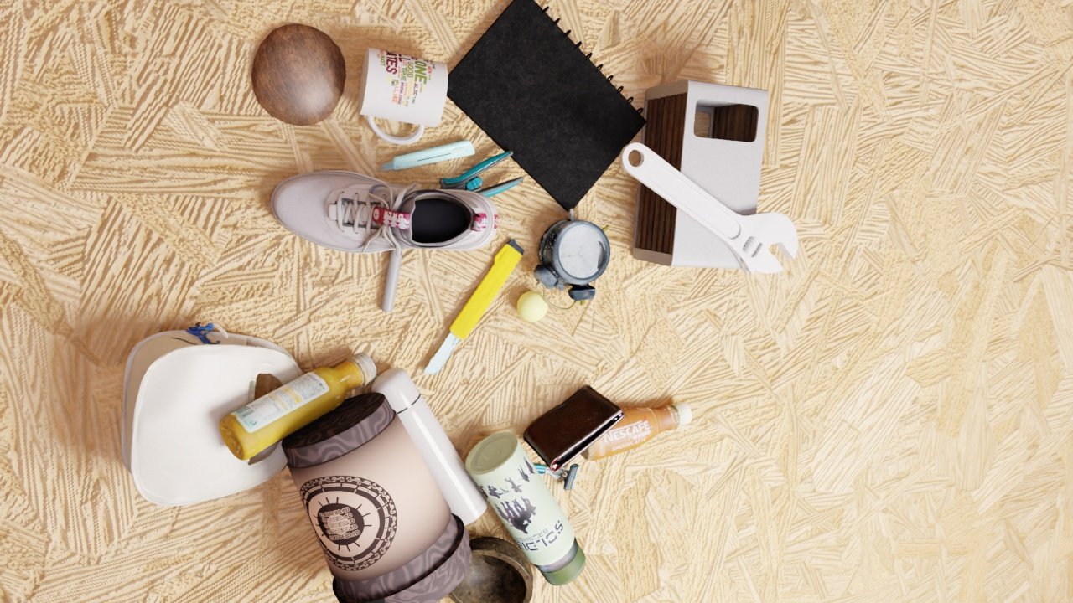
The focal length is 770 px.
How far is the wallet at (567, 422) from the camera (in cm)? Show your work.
Edges: (535, 452), (609, 400)
True size across the line of sight ≈ 12.0 cm
Size in pixels = √((609 − 535)² + (452 − 400)²) = 90 px
Depth = focal length × true size ÷ size in pixels = 770 × 12.0 ÷ 90 = 102.7 cm
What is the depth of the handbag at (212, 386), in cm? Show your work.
Edges: (209, 323), (208, 500)
True size across the line of sight ≈ 20.5 cm
Size in pixels = √((209 − 208)² + (500 − 323)²) = 177 px
Depth = focal length × true size ÷ size in pixels = 770 × 20.5 ÷ 177 = 89.2 cm
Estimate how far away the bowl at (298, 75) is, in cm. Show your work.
Edges: (298, 23), (298, 126)
True size across the line of sight ≈ 11.7 cm
Size in pixels = 126 − 23 = 103 px
Depth = focal length × true size ÷ size in pixels = 770 × 11.7 ÷ 103 = 87.5 cm
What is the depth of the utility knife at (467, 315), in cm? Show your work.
Edges: (517, 242), (430, 374)
True size across the line of sight ≈ 20.3 cm
Size in pixels = √((517 − 430)² + (374 − 242)²) = 158 px
Depth = focal length × true size ÷ size in pixels = 770 × 20.3 ÷ 158 = 98.9 cm
